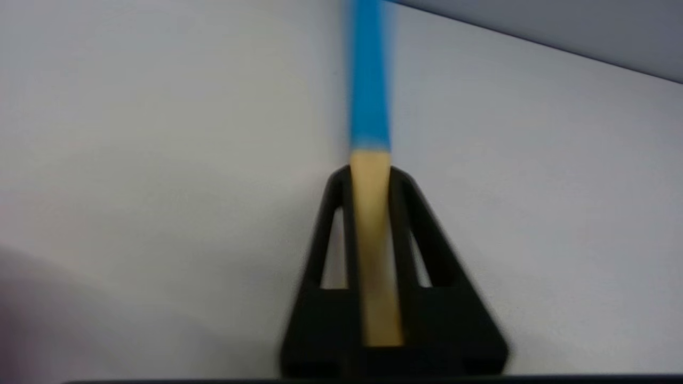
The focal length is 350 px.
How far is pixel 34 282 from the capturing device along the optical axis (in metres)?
0.112

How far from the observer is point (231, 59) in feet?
0.428

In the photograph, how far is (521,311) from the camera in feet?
0.375

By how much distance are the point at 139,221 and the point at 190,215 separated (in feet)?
0.057

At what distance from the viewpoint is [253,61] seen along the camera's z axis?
0.130m

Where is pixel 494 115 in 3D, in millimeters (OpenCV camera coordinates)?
(55, -31, 129)

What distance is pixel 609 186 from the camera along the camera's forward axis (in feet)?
0.407

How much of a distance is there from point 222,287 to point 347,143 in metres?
0.065

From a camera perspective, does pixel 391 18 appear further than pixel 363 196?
Yes

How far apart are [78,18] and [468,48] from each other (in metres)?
0.153

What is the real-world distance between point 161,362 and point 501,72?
0.158 m

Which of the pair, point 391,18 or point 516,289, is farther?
point 391,18

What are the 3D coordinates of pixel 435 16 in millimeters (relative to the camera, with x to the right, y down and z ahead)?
(36, -72, 138)

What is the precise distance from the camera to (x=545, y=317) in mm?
114

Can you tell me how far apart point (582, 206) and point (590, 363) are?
5.3 cm

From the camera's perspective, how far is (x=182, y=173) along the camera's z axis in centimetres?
12.1

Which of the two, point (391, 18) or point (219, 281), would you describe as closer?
point (219, 281)

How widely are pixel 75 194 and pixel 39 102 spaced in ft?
0.128

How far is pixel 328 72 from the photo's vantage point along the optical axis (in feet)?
0.427

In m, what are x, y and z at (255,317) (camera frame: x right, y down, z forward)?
(-0.029, 0.039, 0.111)

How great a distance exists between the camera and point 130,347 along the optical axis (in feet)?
0.356
